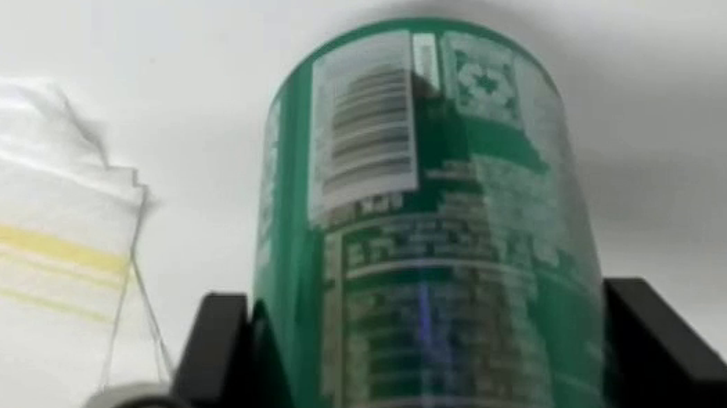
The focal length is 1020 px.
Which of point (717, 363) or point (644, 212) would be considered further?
point (644, 212)

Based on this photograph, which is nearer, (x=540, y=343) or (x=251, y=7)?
(x=540, y=343)

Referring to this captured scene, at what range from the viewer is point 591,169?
0.738 feet

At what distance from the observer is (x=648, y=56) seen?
0.197 m

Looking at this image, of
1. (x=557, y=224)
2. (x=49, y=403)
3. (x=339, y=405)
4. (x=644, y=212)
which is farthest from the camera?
(x=49, y=403)

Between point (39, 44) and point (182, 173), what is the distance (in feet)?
0.157

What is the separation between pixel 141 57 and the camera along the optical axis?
0.210 meters

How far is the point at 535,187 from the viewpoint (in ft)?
0.510

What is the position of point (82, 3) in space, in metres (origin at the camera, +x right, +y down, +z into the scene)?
(-0.056, -0.040, 0.200)

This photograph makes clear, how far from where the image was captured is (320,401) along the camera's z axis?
0.425 ft

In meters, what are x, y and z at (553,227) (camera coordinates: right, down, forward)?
(0.027, 0.004, 0.152)

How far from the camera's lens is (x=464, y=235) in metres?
0.142

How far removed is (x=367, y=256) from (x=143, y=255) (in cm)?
14.5

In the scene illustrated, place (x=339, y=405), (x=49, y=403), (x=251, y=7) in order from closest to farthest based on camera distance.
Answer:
1. (x=339, y=405)
2. (x=251, y=7)
3. (x=49, y=403)

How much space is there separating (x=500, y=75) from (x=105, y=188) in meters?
0.119

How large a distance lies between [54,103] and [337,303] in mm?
116

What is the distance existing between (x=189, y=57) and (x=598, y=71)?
8.1cm

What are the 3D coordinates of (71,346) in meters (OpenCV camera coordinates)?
(-0.096, 0.047, 0.325)

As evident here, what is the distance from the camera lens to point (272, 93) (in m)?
0.216

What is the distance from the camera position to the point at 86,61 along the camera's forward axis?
0.701 ft

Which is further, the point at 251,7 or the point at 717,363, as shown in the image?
the point at 251,7

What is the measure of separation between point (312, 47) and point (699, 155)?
3.23 inches

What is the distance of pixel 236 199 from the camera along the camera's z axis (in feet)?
0.812
